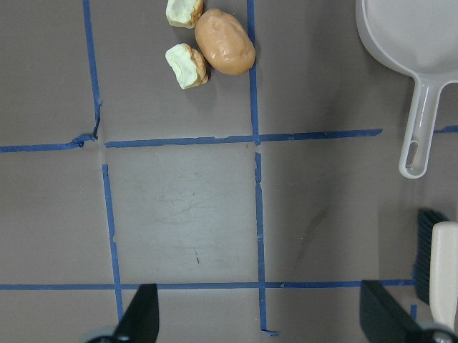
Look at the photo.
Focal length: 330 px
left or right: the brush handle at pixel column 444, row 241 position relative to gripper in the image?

Right

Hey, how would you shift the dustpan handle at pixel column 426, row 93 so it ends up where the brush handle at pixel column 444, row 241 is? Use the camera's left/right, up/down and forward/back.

Right 1.9 inches, down 7.6 inches and forward 1.6 inches

